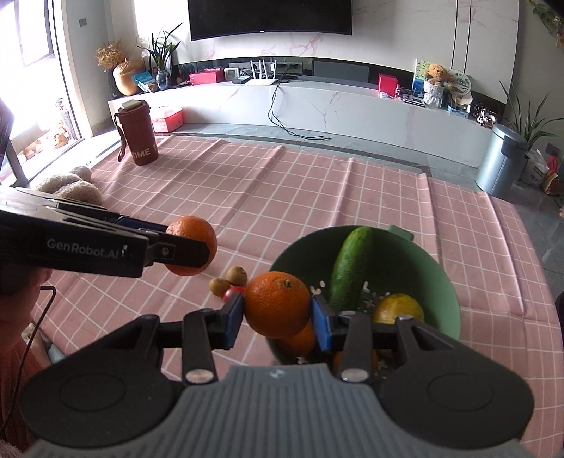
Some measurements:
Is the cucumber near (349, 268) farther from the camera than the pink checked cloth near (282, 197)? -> no
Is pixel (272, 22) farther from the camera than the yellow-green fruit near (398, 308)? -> yes
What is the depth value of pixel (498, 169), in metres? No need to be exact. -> The depth is 1.06 metres.
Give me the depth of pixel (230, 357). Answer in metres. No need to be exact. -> I'd say 0.27 metres.
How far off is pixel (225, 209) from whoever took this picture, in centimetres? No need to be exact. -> It's about 45 centimetres away.
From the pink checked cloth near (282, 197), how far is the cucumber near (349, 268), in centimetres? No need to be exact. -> ~24 centimetres
